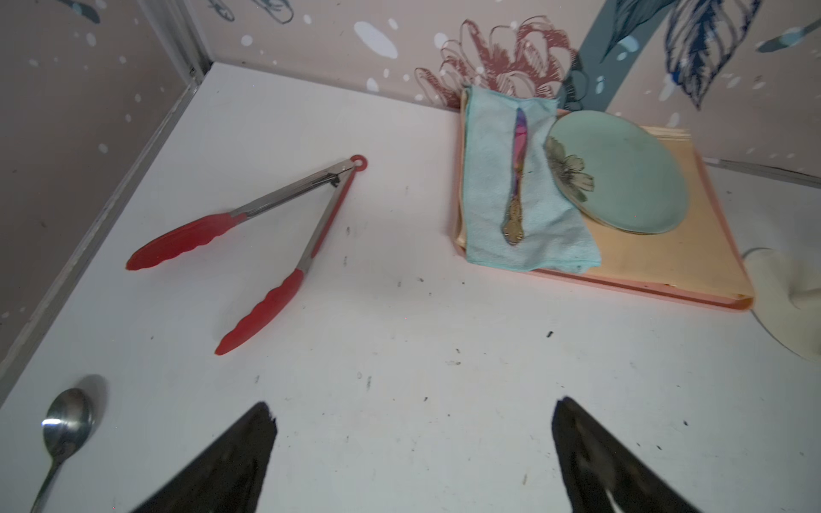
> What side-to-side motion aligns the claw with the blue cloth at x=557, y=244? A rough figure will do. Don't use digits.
Sixteen centimetres right.
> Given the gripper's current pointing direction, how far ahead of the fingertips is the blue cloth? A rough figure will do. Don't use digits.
Twenty-two centimetres.
